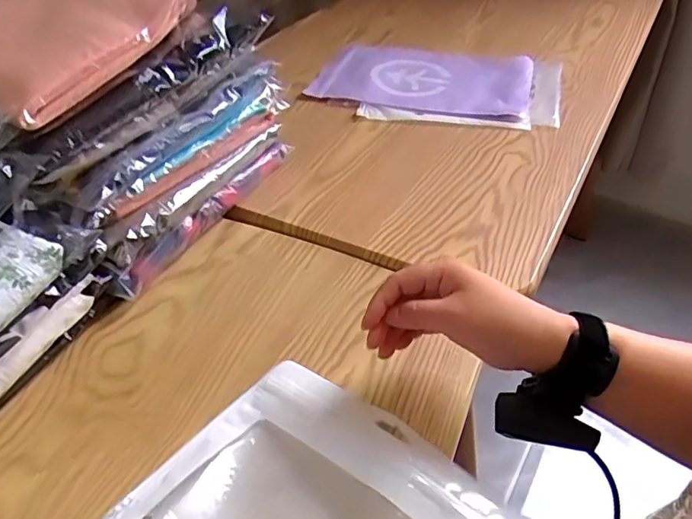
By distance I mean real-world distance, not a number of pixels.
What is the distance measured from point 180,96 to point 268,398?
29.0cm

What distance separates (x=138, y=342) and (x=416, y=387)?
243 mm

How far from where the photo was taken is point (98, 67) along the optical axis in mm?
444

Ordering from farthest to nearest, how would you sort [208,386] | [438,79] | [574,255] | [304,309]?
[574,255], [438,79], [304,309], [208,386]

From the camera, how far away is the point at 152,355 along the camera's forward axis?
18.86 inches

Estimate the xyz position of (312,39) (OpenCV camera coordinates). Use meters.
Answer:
(-0.065, -0.432, 1.096)

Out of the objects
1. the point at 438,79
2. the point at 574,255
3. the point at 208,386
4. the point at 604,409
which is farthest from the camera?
the point at 574,255

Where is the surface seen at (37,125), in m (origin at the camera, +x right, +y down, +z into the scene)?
(-0.223, -0.097, 0.416)

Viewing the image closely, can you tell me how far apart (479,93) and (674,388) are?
53.3 centimetres

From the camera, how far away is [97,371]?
471 millimetres

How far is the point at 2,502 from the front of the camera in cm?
39.6

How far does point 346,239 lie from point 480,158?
0.717ft

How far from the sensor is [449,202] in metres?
0.617

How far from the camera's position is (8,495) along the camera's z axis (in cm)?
39.8

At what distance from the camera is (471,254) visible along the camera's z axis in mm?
545

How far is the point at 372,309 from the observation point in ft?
1.295

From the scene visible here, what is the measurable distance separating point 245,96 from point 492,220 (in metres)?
0.290

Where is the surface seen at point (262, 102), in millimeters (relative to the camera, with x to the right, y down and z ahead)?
(-89, -168, 600)

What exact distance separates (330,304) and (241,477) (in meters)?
0.176

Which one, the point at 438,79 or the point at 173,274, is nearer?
the point at 173,274

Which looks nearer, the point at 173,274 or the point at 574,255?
the point at 173,274

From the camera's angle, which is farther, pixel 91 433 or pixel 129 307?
pixel 129 307

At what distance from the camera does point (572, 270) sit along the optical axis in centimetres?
171.9
